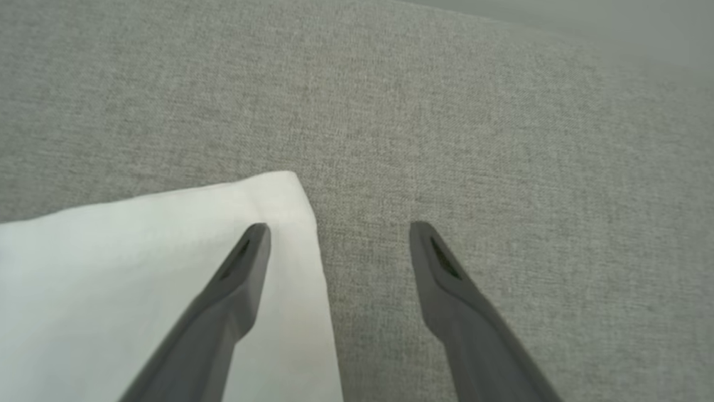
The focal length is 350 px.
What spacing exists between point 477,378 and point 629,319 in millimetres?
107

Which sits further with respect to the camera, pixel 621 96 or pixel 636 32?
pixel 636 32

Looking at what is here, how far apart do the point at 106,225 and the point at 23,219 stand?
0.03m

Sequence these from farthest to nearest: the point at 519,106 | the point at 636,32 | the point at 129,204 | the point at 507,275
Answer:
the point at 636,32 → the point at 519,106 → the point at 507,275 → the point at 129,204

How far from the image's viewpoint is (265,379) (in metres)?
0.10

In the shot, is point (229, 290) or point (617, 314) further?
point (617, 314)

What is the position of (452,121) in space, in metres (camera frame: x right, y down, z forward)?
(0.037, -0.032, 0.143)

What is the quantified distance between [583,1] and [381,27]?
0.45 meters

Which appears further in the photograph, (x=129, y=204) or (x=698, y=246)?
(x=698, y=246)

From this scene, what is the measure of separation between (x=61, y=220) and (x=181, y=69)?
65 millimetres

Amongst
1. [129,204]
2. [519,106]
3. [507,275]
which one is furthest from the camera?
[519,106]

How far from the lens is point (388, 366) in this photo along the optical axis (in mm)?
110

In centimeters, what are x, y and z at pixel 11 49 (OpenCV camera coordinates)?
(-12.4, -5.5, 11.0)

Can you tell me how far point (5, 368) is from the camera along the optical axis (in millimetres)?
83

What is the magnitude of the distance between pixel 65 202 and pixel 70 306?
3.2 centimetres

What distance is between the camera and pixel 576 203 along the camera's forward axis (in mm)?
145

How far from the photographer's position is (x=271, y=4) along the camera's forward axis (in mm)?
143

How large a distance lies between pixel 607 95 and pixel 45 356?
238mm

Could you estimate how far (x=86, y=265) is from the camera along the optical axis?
96 mm

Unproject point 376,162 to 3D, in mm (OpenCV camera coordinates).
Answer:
(7, -14, 129)

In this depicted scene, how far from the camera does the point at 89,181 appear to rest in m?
0.10

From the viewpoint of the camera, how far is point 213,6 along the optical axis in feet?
0.45

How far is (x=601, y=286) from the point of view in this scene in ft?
0.45
